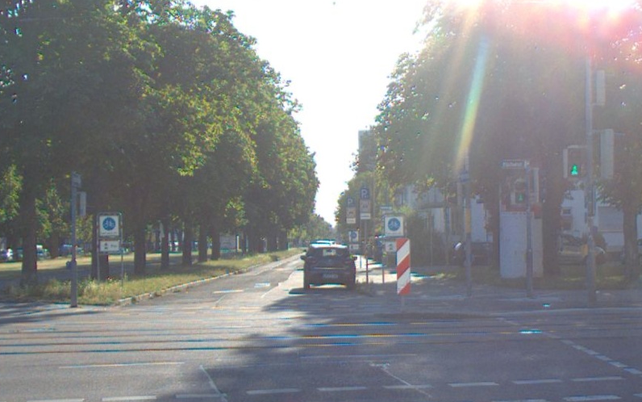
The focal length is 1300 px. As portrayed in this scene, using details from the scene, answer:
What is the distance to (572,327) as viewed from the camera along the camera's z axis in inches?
776

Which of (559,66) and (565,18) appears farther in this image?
(559,66)

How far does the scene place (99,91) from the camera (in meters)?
37.5

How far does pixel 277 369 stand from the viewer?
588 inches

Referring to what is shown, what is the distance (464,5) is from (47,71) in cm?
1529

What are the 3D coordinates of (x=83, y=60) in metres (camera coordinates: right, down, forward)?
(-6.80, -3.82, 38.08)

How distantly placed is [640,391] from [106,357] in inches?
283

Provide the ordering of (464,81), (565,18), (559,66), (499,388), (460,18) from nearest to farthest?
(499,388)
(565,18)
(559,66)
(464,81)
(460,18)

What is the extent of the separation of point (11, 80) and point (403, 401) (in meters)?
29.7

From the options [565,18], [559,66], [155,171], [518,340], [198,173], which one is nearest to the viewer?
[518,340]

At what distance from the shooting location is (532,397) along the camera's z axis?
476 inches

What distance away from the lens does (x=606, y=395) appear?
480 inches

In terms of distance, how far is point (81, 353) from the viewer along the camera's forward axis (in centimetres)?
1748

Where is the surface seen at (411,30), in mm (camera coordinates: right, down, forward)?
(3250, -5821, 46815)

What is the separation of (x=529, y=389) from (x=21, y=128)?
86.1 ft

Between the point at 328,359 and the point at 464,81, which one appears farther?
the point at 464,81

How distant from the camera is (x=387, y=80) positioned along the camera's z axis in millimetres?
56630

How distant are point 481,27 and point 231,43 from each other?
1067 centimetres

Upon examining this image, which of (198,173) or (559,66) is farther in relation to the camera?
(198,173)

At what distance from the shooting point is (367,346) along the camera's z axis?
1716cm

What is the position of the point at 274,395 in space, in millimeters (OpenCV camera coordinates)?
(-449, 1797, 12663)

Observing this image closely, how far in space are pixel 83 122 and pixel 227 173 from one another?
43.2 m

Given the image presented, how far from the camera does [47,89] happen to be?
3574cm
